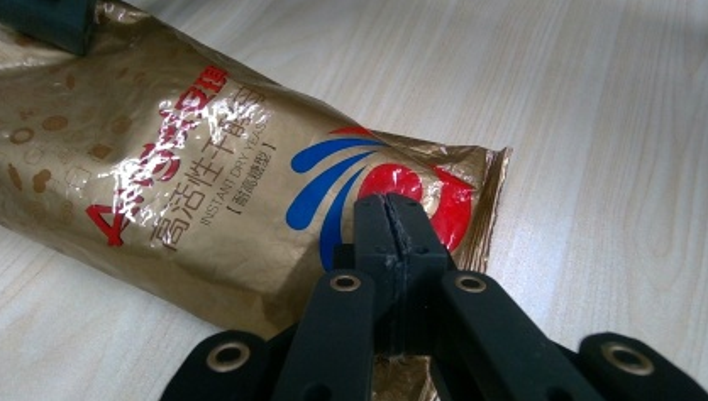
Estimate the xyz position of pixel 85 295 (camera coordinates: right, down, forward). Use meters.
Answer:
(-0.088, 0.031, 0.119)

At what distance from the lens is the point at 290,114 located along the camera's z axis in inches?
4.77

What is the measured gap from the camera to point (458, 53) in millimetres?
175

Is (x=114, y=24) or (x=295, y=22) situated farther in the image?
(x=295, y=22)

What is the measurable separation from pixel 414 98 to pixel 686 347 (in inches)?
5.43

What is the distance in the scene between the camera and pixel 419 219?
88mm

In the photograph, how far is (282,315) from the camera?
0.103 meters

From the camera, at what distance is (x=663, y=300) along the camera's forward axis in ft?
0.450

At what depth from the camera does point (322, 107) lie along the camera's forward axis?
0.130m

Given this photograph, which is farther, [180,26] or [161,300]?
[180,26]

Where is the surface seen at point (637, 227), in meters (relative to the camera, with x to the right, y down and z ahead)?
(0.115, 0.011, 0.148)

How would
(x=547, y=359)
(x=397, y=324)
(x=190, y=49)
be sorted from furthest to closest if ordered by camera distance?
(x=190, y=49) > (x=397, y=324) > (x=547, y=359)

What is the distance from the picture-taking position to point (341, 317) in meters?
0.060

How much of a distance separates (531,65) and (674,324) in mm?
123

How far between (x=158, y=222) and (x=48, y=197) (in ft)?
0.105

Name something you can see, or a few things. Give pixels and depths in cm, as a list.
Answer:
- packet (188, 168): 11.1 cm

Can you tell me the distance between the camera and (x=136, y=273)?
0.109 m
